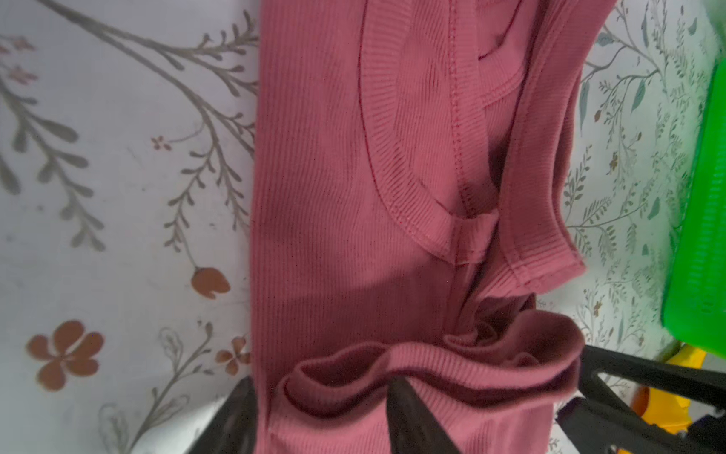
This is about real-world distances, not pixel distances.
Measured point to point, the spot at column 182, row 259 and the spot at column 112, row 212 are 2 cm apart.
The spot at column 112, row 212 sits 7 cm from the camera.
By my estimate, the spot at column 492, row 282 is 13 cm from the camera.
The spot at column 182, row 259 appears at a camera distance of 8 cm.
Taking depth into account, the spot at column 16, row 273 and the spot at column 119, row 42 are 6 cm apart.
Between the spot at column 119, row 42 and the spot at column 503, row 254, the lens is nearest to the spot at column 119, row 42.
Between the spot at column 377, row 56 and the spot at column 16, row 273, the object deeper in the scene is the spot at column 377, row 56.
The spot at column 492, row 282 lies at a distance from the spot at column 377, row 56 of about 10 cm.
